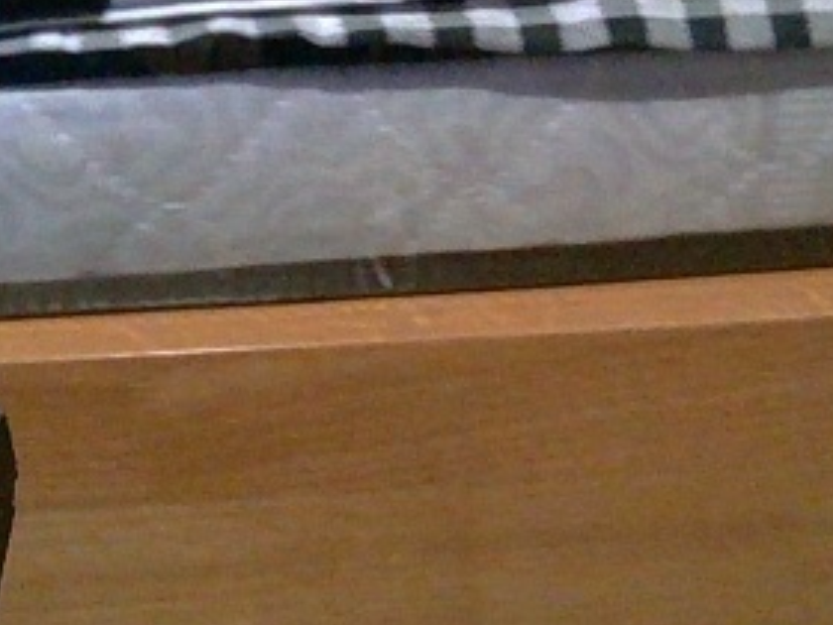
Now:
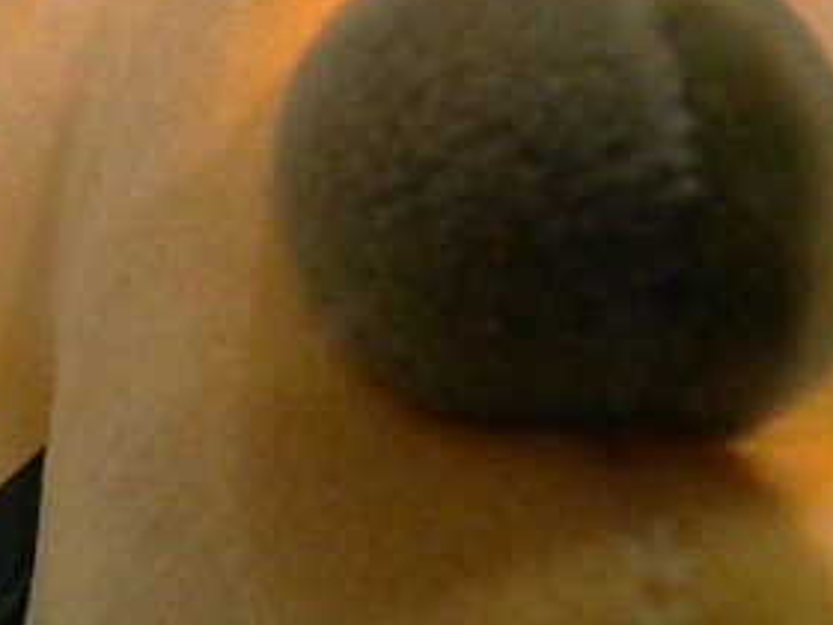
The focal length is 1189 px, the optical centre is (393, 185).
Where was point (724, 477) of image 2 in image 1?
out of view
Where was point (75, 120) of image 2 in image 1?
out of view
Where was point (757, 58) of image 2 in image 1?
out of view
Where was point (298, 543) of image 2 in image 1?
out of view
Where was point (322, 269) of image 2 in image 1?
out of view
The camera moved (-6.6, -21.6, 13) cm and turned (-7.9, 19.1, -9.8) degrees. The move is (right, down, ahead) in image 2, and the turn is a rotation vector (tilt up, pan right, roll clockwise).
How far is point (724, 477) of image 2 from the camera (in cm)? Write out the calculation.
Same point in image 1: out of view, so can't triangulate
Depth by eye ≈ 5.8 cm
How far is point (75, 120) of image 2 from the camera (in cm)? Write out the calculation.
Same point in image 1: out of view, so can't triangulate
Depth by eye ≈ 9.5 cm
